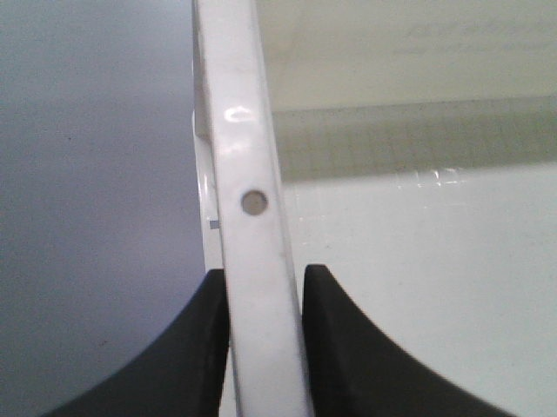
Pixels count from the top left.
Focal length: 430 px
(1) Looking at this photo, is the spot at pixel (x=427, y=19) farther from the camera than the spot at pixel (x=540, y=341)?
Solution: no
(2) Could you estimate how far the spot at pixel (x=336, y=82) is from the camera (metres)? Number only.
Solution: 0.308
(3) Judging from the image, how far is the spot at pixel (x=229, y=135) from the spot at pixel (x=359, y=102) (metres)? Number only.
Solution: 0.264
(4) Quick one: how much further out is the spot at pixel (x=229, y=135) than the spot at pixel (x=174, y=354) (metres)? Number only.
Solution: 0.027
